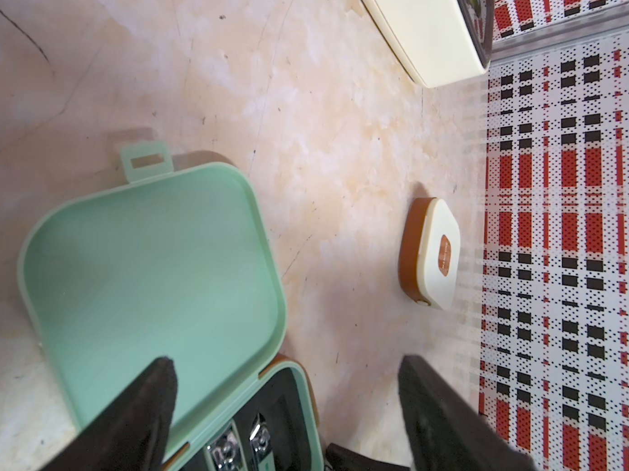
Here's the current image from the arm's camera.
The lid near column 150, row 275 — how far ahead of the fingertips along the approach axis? about 44 mm
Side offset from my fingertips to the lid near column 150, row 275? 59 mm left
